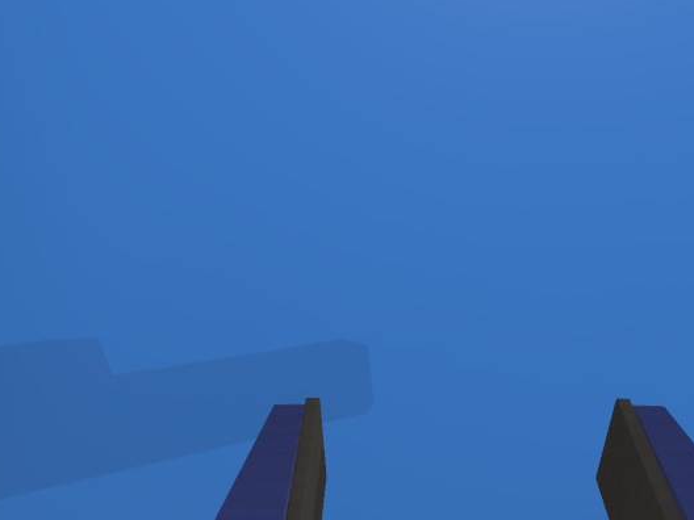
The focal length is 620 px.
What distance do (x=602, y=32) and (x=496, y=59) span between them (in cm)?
1.5

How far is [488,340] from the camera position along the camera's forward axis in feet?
0.359

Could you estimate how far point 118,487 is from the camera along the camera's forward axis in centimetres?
13.6

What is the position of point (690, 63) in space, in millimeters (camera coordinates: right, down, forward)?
(48, -27, 83)

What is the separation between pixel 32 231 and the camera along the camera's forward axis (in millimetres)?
105

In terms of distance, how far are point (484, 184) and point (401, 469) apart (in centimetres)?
6.4

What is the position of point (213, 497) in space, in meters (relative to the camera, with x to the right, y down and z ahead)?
(-0.028, 0.050, 0.135)

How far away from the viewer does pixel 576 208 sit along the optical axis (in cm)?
9.5

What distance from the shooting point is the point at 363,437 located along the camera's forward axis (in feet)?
0.406

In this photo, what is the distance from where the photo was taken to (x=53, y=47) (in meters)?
0.089

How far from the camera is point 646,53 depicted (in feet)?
0.271

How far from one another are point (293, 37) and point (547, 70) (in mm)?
35

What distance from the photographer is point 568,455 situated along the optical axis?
0.123 m

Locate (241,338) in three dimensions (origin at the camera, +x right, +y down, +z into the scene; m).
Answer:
(-0.019, 0.014, 0.113)

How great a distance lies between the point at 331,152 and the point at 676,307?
64 millimetres

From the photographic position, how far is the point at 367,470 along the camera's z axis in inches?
5.06
